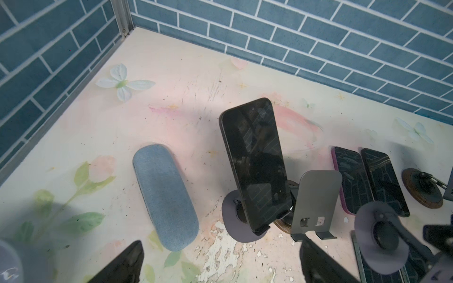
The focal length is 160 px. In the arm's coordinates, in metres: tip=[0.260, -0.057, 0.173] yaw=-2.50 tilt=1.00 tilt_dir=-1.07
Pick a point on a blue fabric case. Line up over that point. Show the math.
Blue fabric case: at (164, 192)
Where the gripper would land: (194, 250)
Offset right in the picture ≈ -0.053 m
Offset up in the picture ≈ 0.071 m
Picture right, in the arm's axes = (cos(yaw), sin(yaw)) = (cos(-2.50), sin(-2.50)) = (-0.801, -0.598)
Picture up, in the arm's axes = (-sin(yaw), cos(yaw)) = (0.598, -0.801)
Move = offset right × picture right + offset up × picture up = -0.053 × (-0.801, -0.598) + 0.071 × (0.598, -0.801) = (0.085, -0.025) m
New position = tip + move = (0.260, -0.057) + (0.085, -0.025) = (0.345, -0.082) m
Distance to move = √(0.085² + (-0.025)²) = 0.089 m
Already lined up (within 0.02 m)? 0.089 ≥ 0.02, so no
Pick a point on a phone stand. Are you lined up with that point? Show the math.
Phone stand: at (320, 184)
Where the gripper would land: (194, 250)
Offset right in the picture ≈ 0.166 m
Offset up in the picture ≈ 0.075 m
Picture right, in the arm's axes = (cos(yaw), sin(yaw)) = (cos(-2.50), sin(-2.50)) = (-0.801, -0.598)
Picture up, in the arm's axes = (-sin(yaw), cos(yaw)) = (0.598, -0.801)
Move = offset right × picture right + offset up × picture up = 0.166 × (-0.801, -0.598) + 0.075 × (0.598, -0.801) = (-0.088, -0.159) m
New position = tip + move = (0.260, -0.057) + (-0.088, -0.159) = (0.172, -0.216) m
Distance to move = √((-0.088)² + (-0.159)²) = 0.182 m
Lined up (within 0.02 m)? 0.182 ≥ 0.02, so no
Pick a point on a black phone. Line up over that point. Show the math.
Black phone: at (247, 122)
Where the gripper would land: (194, 250)
Offset right in the picture ≈ 0.039 m
Offset up in the picture ≈ 0.117 m
Picture right, in the arm's axes = (cos(yaw), sin(yaw)) = (cos(-2.50), sin(-2.50)) = (-0.801, -0.598)
Picture up, in the arm's axes = (-sin(yaw), cos(yaw)) = (0.598, -0.801)
Move = offset right × picture right + offset up × picture up = 0.039 × (-0.801, -0.598) + 0.117 × (0.598, -0.801) = (0.039, -0.117) m
New position = tip + move = (0.260, -0.057) + (0.039, -0.117) = (0.299, -0.174) m
Distance to move = √(0.039² + (-0.117)²) = 0.123 m
Already lined up (within 0.02 m)? 0.123 ≥ 0.02, so no
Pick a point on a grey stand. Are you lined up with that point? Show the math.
Grey stand: at (239, 231)
Where the gripper would land: (194, 250)
Offset right in the picture ≈ 0.072 m
Offset up in the picture ≈ 0.025 m
Picture right, in the arm's axes = (cos(yaw), sin(yaw)) = (cos(-2.50), sin(-2.50)) = (-0.801, -0.598)
Picture up, in the arm's axes = (-sin(yaw), cos(yaw)) = (0.598, -0.801)
Move = offset right × picture right + offset up × picture up = 0.072 × (-0.801, -0.598) + 0.025 × (0.598, -0.801) = (-0.043, -0.063) m
New position = tip + move = (0.260, -0.057) + (-0.043, -0.063) = (0.217, -0.120) m
Distance to move = √((-0.043)² + (-0.063)²) = 0.076 m
Lined up (within 0.02 m)? 0.076 ≥ 0.02, so no
